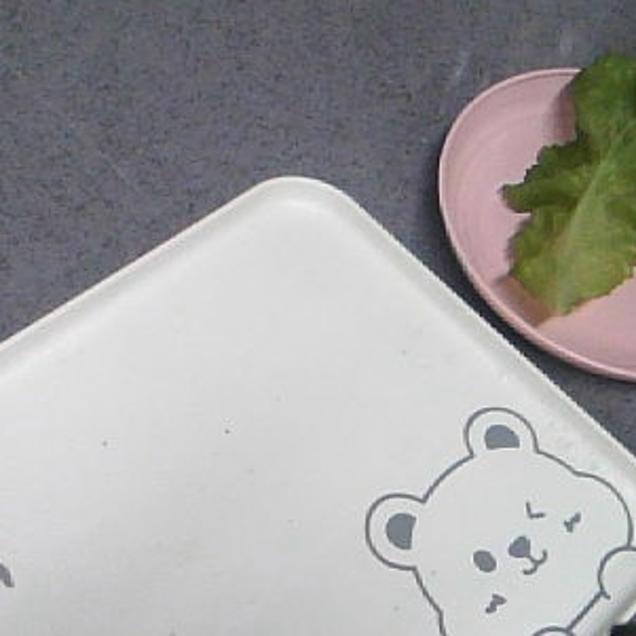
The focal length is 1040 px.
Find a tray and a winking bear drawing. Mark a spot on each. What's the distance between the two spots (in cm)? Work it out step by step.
Tray: at (265, 465), depth ≈ 45.5 cm
Winking bear drawing: at (512, 539), depth ≈ 46.4 cm
Gap across the image ≈ 11.4 cm
Depth gap = 46.4 − 45.5 = 0.9 cm
Distance = √(gap across the image² + depth gap²) = √(11.4² + 0.9²) = 11.4 cm
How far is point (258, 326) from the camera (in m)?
0.486
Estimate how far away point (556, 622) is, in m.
0.450
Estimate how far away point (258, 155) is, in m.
0.543
